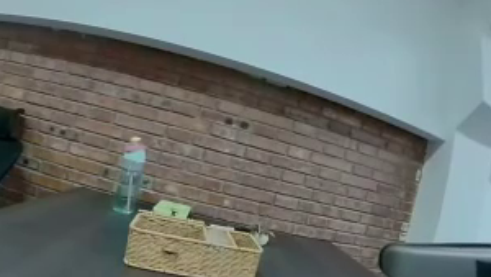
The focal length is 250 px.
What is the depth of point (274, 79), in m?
1.06
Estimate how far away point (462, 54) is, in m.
1.12
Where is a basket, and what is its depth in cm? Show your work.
Position in the image: (193, 248)
Edge pixels: (127, 237), (258, 261)
Size in pixels = sqrt((258 - 127)^2 + (261 - 237)^2) = 133 px
True size ≈ 30.3 cm
Depth = focal length * true size / size in pixels = 250 * 30.3 / 133 = 57.0 cm
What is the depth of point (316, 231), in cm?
120.1
